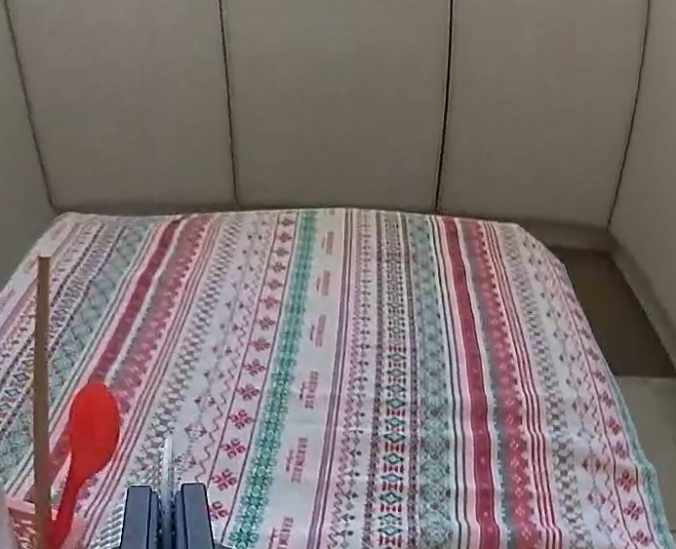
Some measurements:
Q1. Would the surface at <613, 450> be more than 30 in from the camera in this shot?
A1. No

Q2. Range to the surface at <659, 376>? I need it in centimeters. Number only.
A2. 99.1

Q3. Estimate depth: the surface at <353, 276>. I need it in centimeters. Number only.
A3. 59.8

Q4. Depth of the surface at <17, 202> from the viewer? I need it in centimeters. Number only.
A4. 102.0

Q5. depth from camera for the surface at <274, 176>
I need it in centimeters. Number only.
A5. 116.5

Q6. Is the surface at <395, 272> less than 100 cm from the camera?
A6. Yes

